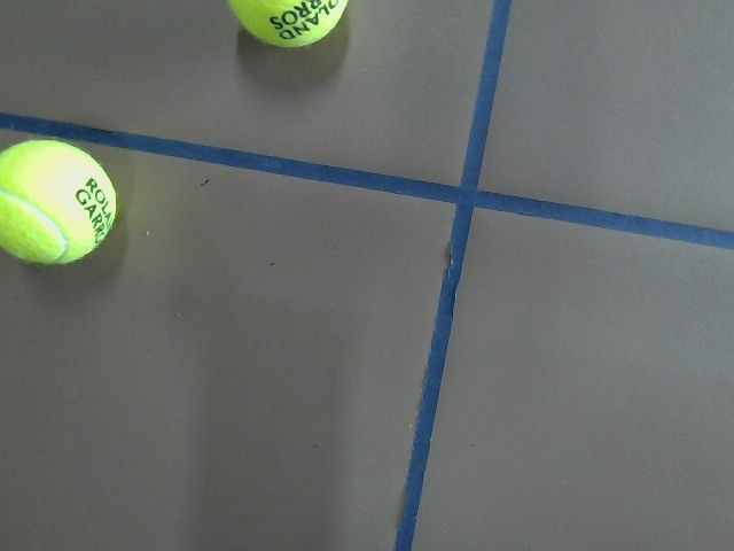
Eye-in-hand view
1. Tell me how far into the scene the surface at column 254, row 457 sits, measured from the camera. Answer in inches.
13.0
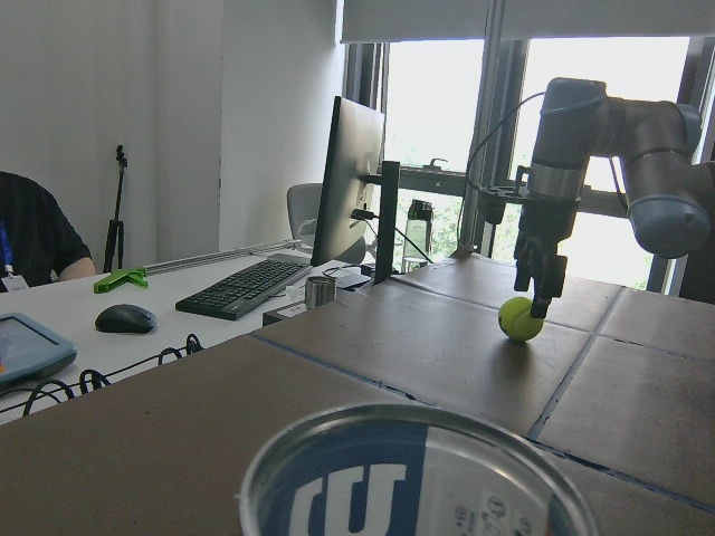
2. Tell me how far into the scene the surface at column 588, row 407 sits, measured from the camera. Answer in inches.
24.0
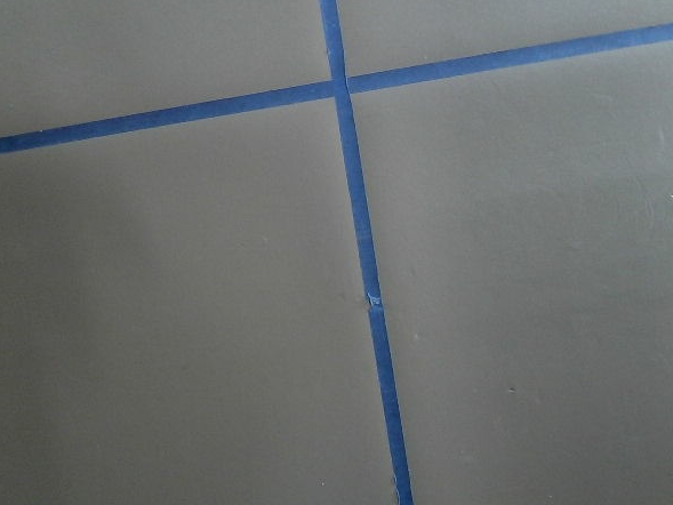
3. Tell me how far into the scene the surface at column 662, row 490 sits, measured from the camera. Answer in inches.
13.3
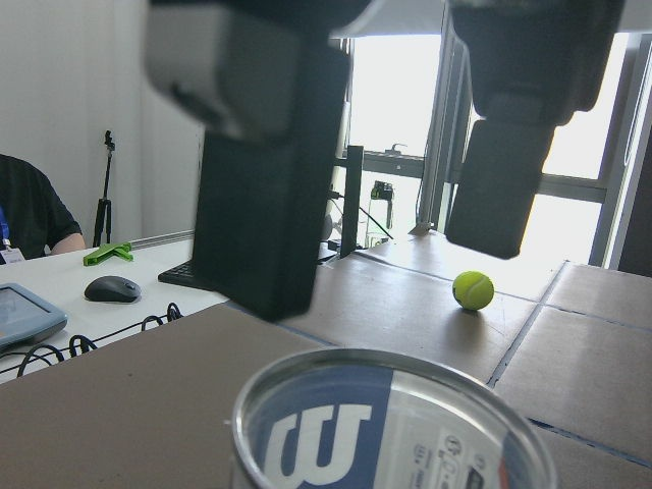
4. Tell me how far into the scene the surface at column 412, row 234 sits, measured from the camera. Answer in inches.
52.3
